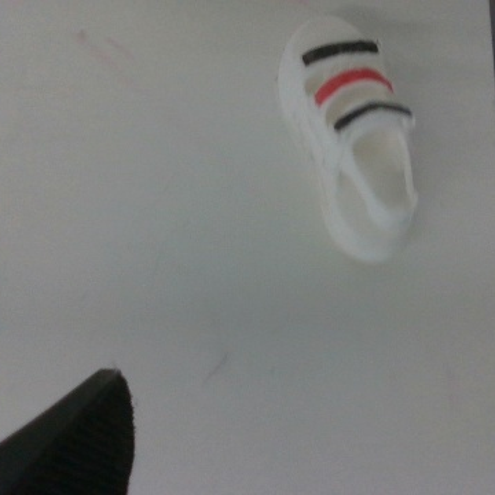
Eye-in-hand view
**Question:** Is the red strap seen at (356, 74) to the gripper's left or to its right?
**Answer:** right

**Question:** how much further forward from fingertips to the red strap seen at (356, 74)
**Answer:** roughly 20.8 cm

